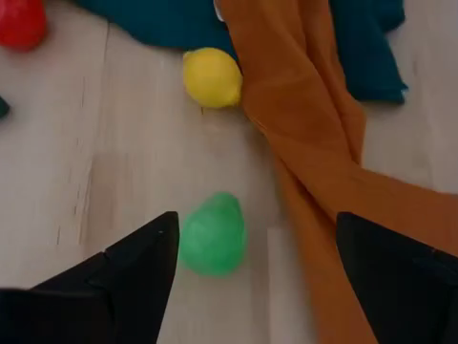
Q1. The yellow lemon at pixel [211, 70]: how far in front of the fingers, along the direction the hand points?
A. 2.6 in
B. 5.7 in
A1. B.

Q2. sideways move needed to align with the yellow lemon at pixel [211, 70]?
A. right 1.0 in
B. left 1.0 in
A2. B.

